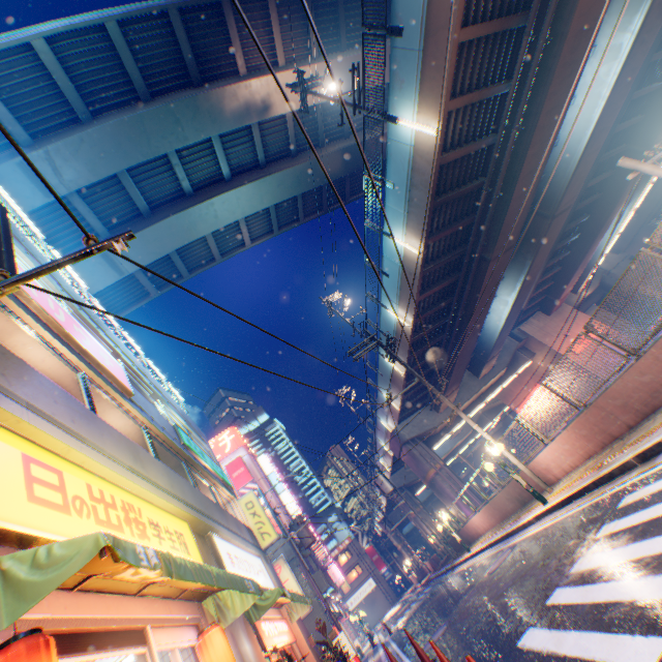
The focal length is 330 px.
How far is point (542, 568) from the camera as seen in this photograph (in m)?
6.75

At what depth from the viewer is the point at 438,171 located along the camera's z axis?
12805 mm

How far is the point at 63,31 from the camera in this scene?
48.6 feet

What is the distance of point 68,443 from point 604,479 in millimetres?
10683

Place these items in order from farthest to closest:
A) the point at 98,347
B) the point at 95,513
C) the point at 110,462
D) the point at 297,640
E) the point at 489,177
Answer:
the point at 489,177, the point at 297,640, the point at 98,347, the point at 110,462, the point at 95,513

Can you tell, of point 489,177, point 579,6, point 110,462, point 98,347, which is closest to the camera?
point 110,462

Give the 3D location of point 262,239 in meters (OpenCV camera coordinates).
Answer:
(-5.74, -7.64, 27.61)

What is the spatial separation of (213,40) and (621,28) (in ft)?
62.5

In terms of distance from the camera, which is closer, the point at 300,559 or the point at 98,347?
the point at 98,347

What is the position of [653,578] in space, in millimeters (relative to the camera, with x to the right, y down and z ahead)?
(3401, 2615, 3494)

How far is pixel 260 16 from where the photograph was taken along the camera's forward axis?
752 inches

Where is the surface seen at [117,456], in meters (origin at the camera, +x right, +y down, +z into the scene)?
(-3.93, 2.31, 6.09)

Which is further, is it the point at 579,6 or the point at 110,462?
the point at 579,6

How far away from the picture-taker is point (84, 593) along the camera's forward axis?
3.83 metres

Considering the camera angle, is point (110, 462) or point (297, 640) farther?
point (297, 640)

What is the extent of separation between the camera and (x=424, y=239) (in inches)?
572

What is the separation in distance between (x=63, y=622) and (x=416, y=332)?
19.1 m

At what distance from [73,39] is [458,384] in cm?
3131

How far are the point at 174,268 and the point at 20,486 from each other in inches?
918

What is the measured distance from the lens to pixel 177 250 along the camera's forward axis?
941 inches

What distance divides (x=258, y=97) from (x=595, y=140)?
18132 mm

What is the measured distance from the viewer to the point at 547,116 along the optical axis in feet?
39.6

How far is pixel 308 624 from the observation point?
71.2ft
